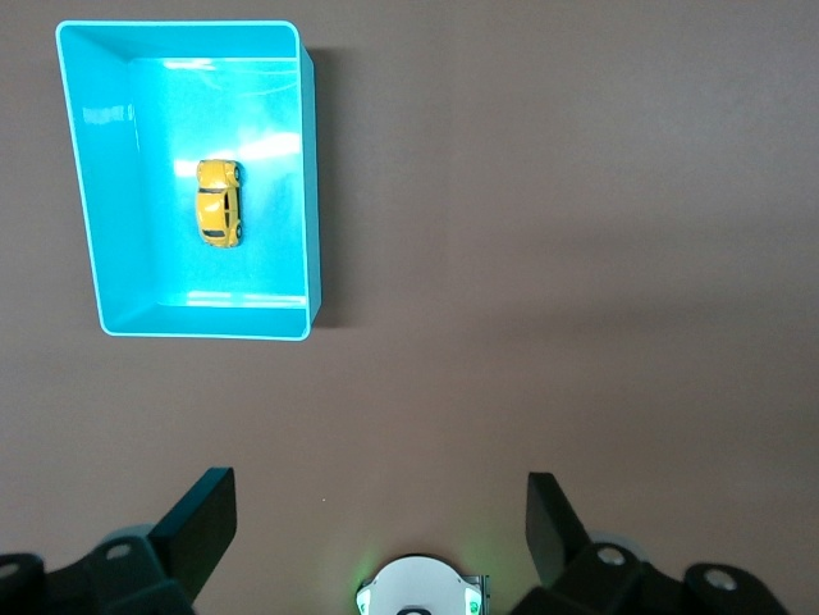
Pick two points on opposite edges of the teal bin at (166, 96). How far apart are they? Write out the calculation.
Real size ≈ 24.8 cm
Endpoints: (79, 184), (317, 176)
Size in the image = sqrt((317 - 79)^2 + (184 - 176)^2) = 238 px
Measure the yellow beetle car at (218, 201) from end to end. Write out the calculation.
Real size ≈ 10.1 cm
Endpoints: (218, 160), (218, 246)
Size in the image = 246 - 160 = 86 px
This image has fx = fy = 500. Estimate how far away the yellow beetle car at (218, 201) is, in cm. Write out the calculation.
Distance from the camera = focal length * real size / size in the image = 500 * 10.1 / 86 = 58.7 cm
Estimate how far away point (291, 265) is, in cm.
63.2
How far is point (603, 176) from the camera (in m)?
0.59
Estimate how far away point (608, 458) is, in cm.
68.3
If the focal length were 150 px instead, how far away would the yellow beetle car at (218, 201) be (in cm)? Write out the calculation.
Distance from the camera = focal length * real size / size in the image = 150 * 10.1 / 86 = 17.6 cm
